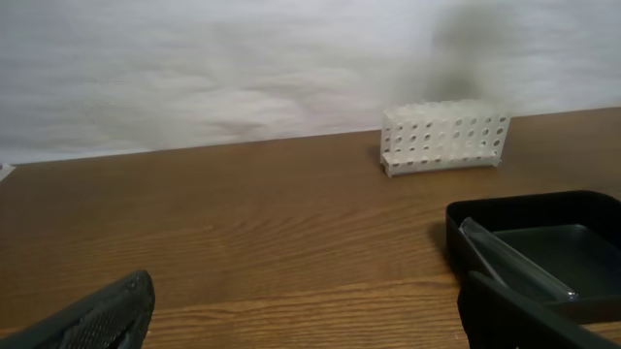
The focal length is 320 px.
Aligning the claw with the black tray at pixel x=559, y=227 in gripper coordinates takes 11 inches to the right and 6 inches down.
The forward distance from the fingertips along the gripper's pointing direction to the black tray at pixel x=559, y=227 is 10 inches.
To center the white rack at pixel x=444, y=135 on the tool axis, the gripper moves 7 inches to the right and 3 inches down.
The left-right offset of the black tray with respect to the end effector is 11 inches to the right.
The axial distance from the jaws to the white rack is 15 inches.
